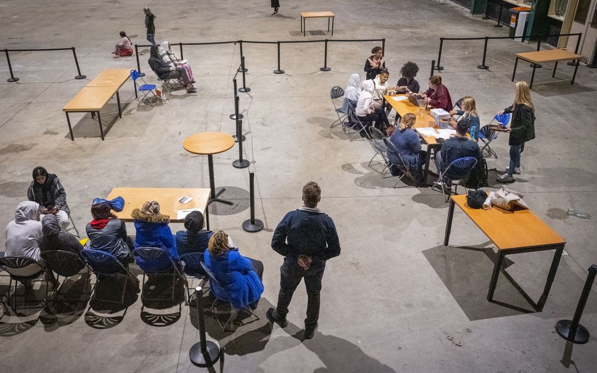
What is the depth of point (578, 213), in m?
7.07
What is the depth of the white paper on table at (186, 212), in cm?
571.9
